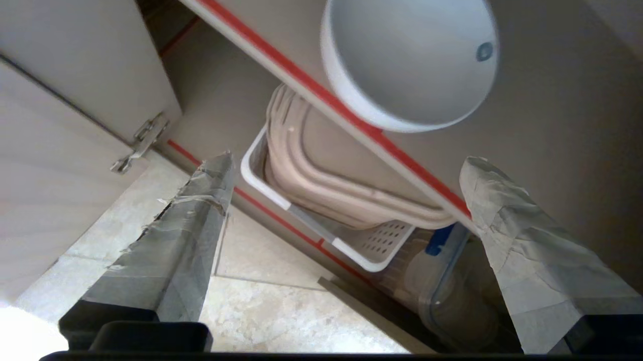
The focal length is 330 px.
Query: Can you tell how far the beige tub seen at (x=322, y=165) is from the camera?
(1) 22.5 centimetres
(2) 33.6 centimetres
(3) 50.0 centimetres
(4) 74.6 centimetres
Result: 2
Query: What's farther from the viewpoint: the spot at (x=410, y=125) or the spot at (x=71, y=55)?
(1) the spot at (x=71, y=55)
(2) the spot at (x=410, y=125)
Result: 1
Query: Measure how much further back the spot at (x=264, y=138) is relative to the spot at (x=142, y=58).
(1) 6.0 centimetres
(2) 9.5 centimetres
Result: 2
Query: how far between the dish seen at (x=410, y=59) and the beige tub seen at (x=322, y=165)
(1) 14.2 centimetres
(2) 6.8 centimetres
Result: 1
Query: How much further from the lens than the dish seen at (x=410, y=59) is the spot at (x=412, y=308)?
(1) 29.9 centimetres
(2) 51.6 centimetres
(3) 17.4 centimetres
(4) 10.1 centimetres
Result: 1
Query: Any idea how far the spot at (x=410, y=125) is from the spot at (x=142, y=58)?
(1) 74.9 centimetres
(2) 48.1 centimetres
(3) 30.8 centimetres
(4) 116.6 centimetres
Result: 3
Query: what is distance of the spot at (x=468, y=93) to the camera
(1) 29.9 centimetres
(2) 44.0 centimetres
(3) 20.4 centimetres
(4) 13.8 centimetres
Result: 3
